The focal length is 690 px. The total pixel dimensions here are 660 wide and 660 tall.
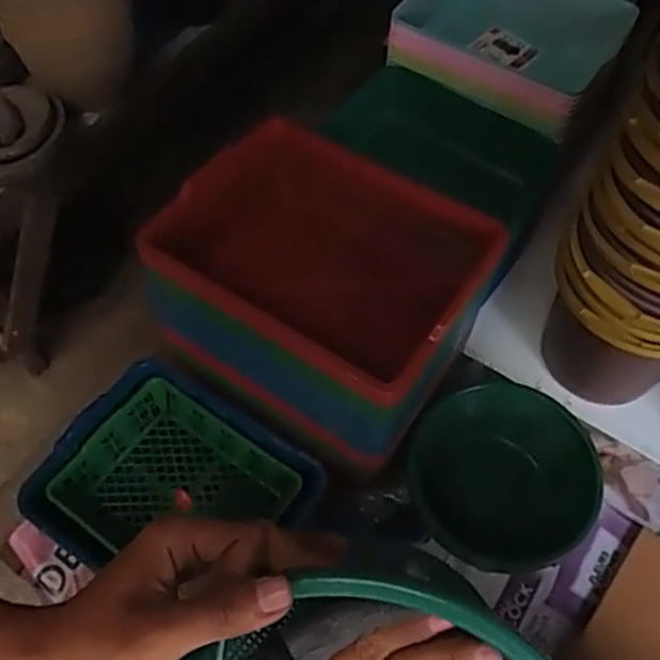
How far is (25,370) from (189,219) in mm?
868

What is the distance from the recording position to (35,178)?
4.023 feet

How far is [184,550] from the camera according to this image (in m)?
0.337

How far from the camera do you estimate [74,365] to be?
1558 mm

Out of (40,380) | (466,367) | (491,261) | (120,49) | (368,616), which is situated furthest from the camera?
(40,380)

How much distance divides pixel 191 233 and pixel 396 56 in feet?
1.616

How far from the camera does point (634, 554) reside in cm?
100.8

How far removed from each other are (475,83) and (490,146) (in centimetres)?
11.3

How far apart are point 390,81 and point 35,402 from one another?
1018 millimetres

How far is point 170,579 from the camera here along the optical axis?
1.100 feet

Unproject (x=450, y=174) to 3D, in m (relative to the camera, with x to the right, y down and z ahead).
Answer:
(0.210, -0.272, 1.206)

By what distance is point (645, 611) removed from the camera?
969 millimetres

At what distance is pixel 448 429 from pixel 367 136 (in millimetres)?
512

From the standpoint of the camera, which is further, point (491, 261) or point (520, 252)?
point (520, 252)

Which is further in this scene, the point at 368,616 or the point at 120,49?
the point at 120,49

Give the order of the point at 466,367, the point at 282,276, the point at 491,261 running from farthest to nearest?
the point at 466,367
the point at 282,276
the point at 491,261

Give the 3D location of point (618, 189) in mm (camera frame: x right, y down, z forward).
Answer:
(330, -160, 787)

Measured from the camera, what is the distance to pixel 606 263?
2.799 ft

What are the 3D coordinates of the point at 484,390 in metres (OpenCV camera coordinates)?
(0.222, 0.087, 0.994)

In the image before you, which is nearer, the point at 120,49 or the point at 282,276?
the point at 282,276

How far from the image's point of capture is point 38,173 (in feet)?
4.018

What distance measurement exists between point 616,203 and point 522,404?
31.7cm

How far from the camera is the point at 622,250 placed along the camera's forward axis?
0.820m
